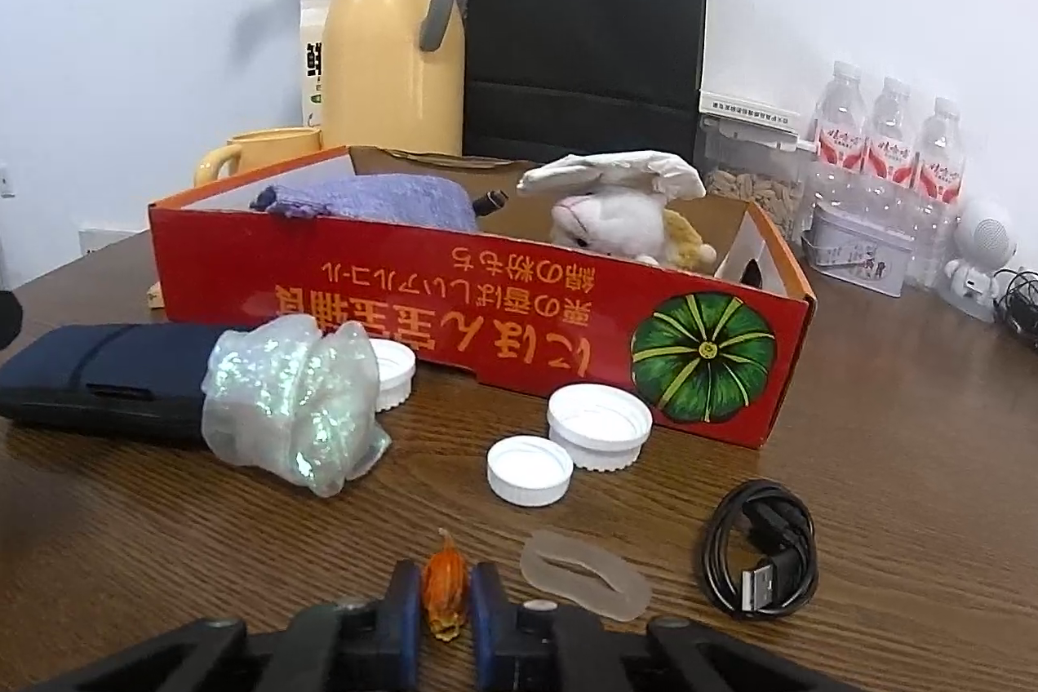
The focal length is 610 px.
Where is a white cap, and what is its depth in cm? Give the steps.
Position in the image: (530, 471)
Edges: (487, 471), (572, 471)
Apparent span = 572 - 487 = 85 px
Real span: about 3.0 cm
Depth = focal length * real span / apparent span = 610 * 3.0 / 85 = 21.5 cm
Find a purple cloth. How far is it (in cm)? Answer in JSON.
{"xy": [431, 201], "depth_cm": 32.5}
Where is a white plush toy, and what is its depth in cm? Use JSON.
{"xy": [612, 201], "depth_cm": 29.7}
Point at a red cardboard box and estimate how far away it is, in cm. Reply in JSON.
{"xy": [503, 304], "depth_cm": 24.6}
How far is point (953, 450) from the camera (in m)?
0.246
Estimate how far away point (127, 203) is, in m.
1.048
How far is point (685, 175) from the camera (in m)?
0.289
